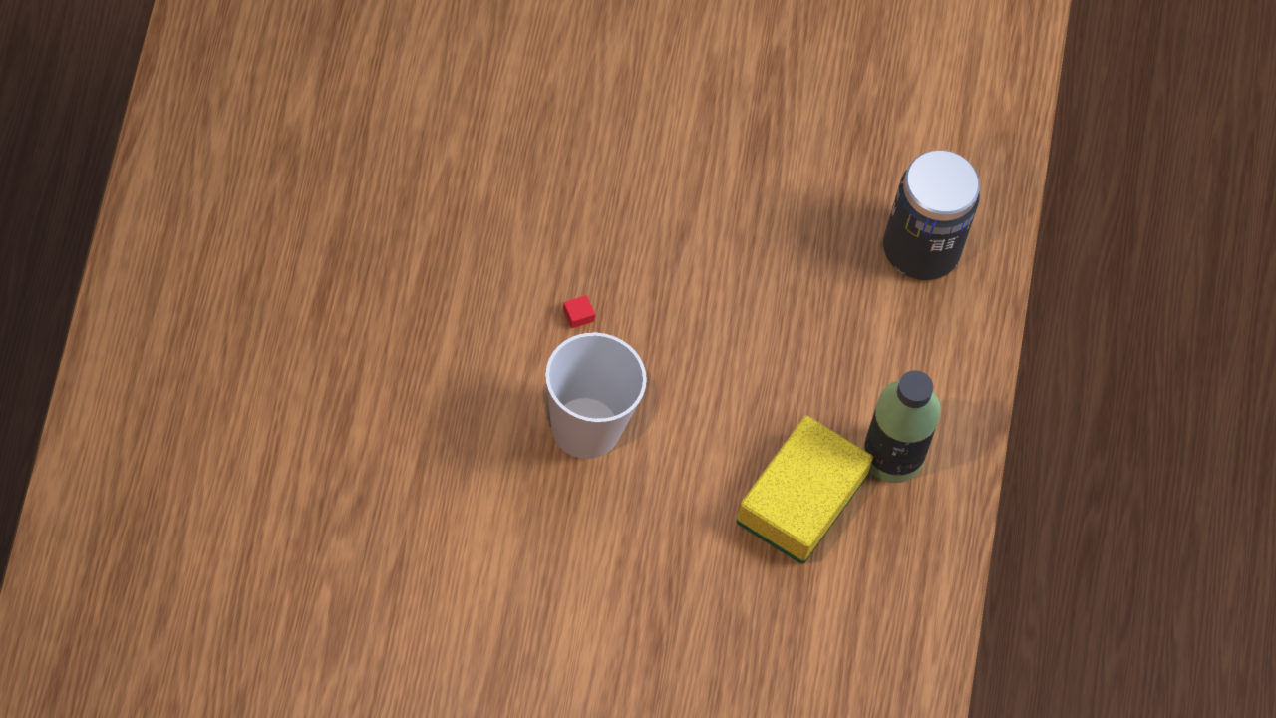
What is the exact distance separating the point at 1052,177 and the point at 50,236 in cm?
114.8

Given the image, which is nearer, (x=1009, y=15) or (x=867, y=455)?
(x=867, y=455)

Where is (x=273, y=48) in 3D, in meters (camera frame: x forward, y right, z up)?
(4.303, -0.333, 0.284)

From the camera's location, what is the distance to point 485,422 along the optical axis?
4.14 m

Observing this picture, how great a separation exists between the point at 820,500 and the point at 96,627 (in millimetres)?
636

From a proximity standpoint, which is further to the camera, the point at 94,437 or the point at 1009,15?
the point at 1009,15

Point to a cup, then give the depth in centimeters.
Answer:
[592,392], 415.1 centimeters

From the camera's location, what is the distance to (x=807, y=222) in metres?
4.27

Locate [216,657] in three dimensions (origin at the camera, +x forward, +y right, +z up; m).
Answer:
(4.006, -0.359, -0.254)

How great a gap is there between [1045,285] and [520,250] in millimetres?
1257

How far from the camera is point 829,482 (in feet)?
13.47

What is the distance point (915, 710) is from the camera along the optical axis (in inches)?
159.49

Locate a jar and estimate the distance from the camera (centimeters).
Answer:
(932, 214), 415.6 centimeters

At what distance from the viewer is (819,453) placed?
4.12m

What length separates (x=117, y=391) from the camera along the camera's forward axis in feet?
13.51

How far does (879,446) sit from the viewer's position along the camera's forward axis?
4113mm

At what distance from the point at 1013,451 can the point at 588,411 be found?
1.19m

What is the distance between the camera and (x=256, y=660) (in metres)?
4.01
